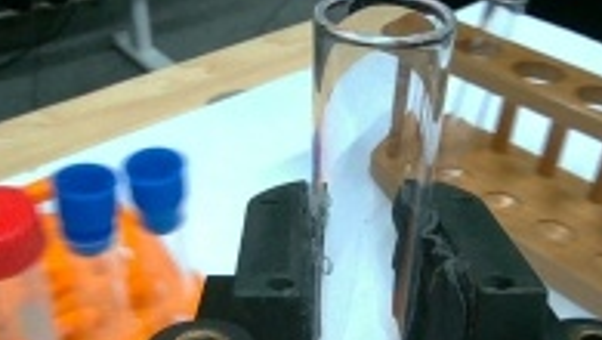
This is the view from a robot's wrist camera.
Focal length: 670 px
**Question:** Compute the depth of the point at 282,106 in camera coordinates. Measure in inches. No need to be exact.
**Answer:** 17

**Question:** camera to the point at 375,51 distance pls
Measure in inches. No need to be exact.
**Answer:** 3

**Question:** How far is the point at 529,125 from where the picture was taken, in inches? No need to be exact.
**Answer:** 16

